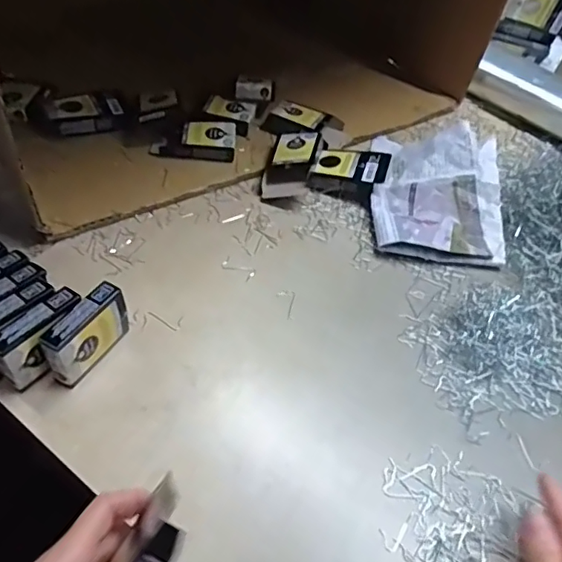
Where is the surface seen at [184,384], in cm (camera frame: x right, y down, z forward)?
(-8.1, 8.8, 45.0)

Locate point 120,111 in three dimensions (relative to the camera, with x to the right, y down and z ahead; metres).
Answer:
(-0.200, -0.210, 0.661)

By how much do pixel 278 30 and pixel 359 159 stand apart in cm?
35.7

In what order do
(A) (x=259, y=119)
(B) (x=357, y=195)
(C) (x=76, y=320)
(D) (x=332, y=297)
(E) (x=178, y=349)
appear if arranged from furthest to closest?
(A) (x=259, y=119) → (B) (x=357, y=195) → (D) (x=332, y=297) → (E) (x=178, y=349) → (C) (x=76, y=320)

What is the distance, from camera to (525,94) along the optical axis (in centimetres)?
75.9

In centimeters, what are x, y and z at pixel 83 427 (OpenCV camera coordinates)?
(-15.2, 11.3, 41.0)

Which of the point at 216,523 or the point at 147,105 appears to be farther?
the point at 147,105

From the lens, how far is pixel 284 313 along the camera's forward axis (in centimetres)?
50.5

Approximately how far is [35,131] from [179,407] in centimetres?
39.4

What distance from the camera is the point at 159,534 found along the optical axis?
0.288m

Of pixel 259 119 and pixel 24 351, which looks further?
pixel 259 119

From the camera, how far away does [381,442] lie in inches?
17.07

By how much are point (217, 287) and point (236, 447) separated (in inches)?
6.58

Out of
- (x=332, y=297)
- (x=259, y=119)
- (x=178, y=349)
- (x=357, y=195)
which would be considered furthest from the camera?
(x=259, y=119)

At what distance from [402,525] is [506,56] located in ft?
2.374

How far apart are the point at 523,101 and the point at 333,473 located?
0.622 metres

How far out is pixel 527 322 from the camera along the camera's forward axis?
0.512 meters

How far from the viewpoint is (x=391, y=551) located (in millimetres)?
375

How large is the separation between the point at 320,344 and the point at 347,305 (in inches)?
2.18

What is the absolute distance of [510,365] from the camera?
0.485m

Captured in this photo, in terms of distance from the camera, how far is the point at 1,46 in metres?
0.619

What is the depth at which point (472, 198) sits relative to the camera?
604mm

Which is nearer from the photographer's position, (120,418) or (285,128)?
(120,418)
